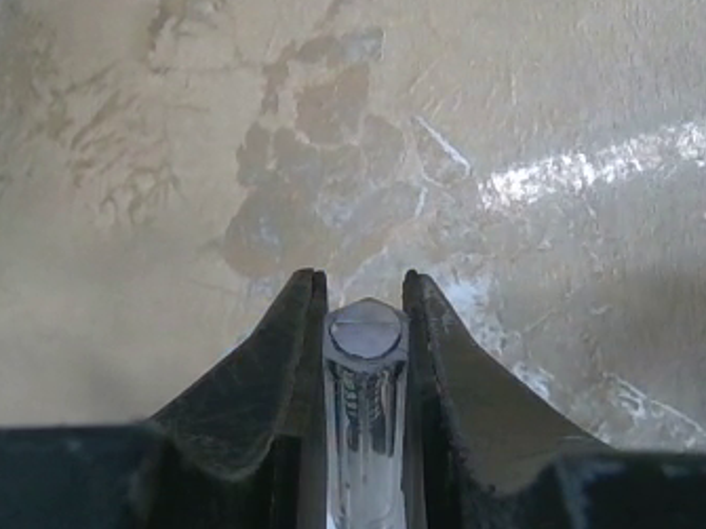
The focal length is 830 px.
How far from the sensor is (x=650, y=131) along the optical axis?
0.162 metres

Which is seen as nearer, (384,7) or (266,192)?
(384,7)

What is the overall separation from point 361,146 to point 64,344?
0.602 ft

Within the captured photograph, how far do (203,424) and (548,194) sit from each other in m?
0.117

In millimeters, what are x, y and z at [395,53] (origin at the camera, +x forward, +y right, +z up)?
(207, 11, 54)

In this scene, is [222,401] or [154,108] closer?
[222,401]

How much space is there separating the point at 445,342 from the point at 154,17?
0.704 ft

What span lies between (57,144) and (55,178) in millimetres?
14

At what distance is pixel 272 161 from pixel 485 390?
162mm

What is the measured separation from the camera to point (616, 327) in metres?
0.171

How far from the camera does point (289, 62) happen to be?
235mm

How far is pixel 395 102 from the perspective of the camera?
0.682 feet

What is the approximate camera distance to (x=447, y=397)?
0.090 meters

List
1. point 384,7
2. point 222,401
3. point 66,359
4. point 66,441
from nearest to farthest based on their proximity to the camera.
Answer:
point 66,441 < point 222,401 < point 384,7 < point 66,359

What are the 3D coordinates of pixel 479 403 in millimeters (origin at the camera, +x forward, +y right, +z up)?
(88, 13, -14)

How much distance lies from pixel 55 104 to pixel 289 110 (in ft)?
0.478

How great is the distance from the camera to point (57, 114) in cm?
33.6

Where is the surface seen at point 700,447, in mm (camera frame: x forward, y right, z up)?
(35, 15, -8)

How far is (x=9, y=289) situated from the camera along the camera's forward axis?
0.376 m

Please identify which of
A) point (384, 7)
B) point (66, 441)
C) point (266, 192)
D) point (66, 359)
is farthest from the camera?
point (66, 359)

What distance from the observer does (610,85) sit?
0.547 feet

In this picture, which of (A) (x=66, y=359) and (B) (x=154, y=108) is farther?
(A) (x=66, y=359)

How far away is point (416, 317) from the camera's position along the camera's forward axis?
0.120 metres
